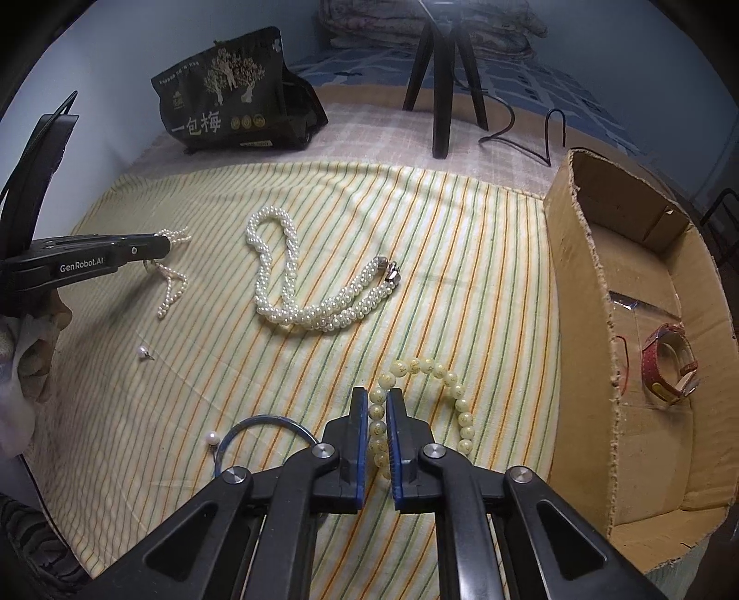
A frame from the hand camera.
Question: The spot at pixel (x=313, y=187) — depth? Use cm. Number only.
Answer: 21.8

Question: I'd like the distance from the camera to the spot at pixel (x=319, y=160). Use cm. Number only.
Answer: 24.5

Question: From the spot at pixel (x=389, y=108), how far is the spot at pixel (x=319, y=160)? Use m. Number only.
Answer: 0.154

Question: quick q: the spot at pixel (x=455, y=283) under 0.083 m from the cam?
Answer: No

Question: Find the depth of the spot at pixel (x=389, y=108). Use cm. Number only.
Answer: 30.0

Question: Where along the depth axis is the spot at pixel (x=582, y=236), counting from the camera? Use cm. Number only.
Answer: 11.1

